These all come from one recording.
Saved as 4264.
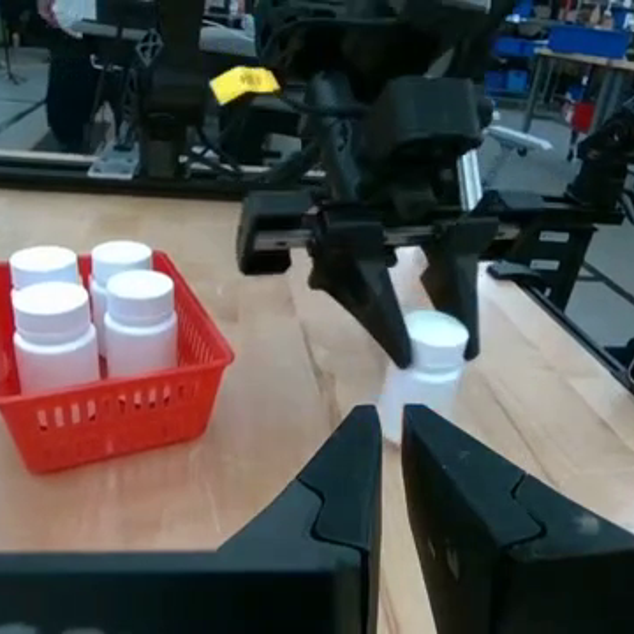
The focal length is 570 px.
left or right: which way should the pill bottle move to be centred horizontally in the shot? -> Left
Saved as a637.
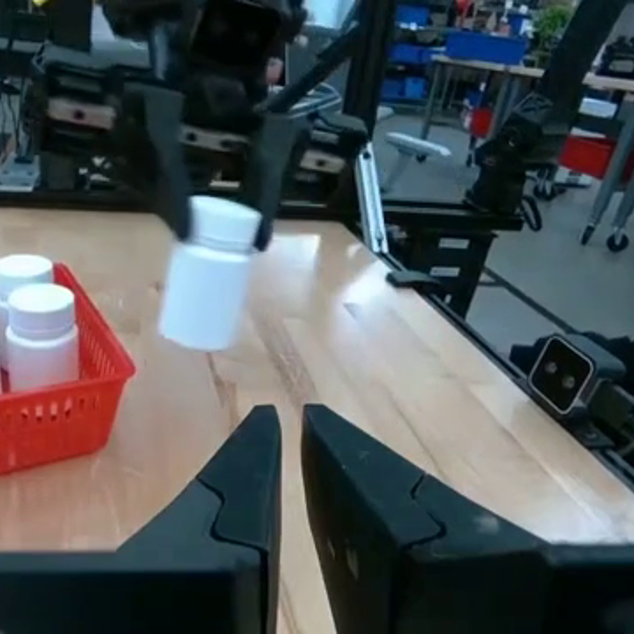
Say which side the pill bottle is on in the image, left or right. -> Left
